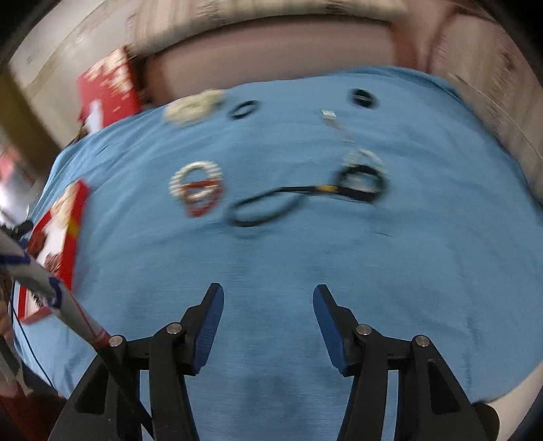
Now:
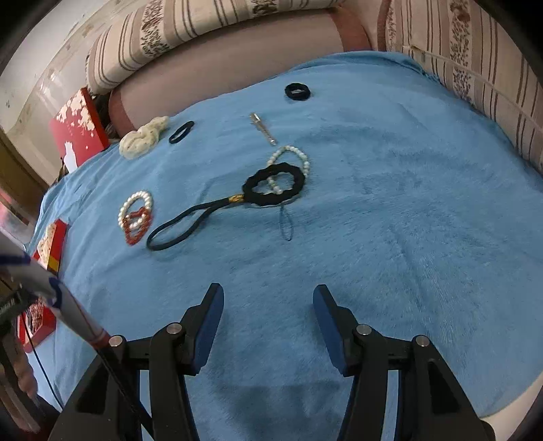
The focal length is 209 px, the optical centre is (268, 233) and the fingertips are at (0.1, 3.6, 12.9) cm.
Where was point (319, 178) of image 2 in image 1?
[395, 185]
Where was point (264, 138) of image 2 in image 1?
[337, 135]
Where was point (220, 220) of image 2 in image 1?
[309, 206]
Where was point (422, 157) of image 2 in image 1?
[466, 185]
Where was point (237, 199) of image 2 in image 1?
[326, 189]
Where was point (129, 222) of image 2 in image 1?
[188, 192]
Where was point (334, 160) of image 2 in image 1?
[404, 172]
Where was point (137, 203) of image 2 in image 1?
[197, 173]
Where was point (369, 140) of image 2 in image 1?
[428, 160]
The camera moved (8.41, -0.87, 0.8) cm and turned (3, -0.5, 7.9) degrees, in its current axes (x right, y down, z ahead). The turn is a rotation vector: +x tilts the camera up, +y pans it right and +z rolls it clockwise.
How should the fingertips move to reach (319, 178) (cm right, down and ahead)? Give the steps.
Match in image 1: (395, 185)
Lens distortion: too large to triangulate
Depth: about 18.7 cm
Right of the camera: about 4.8 cm
Down from the camera: about -5.2 cm
From the fingertips = (right, down, depth) - fingertips = (4.8, -5.2, 18.7) - (0.1, 3.6, 12.9) = (4.7, -8.8, 5.8) cm
Between the fingers? no
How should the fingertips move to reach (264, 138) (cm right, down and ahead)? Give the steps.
Match in image 1: (337, 135)
Lens distortion: too large to triangulate
Depth: about 24.3 cm
Right of the camera: about -0.5 cm
Down from the camera: about -12.0 cm
From the fingertips = (right, down, depth) - fingertips = (-0.5, -12.0, 24.3) - (0.1, 3.6, 12.9) = (-0.6, -15.6, 11.4) cm
Between the fingers? no
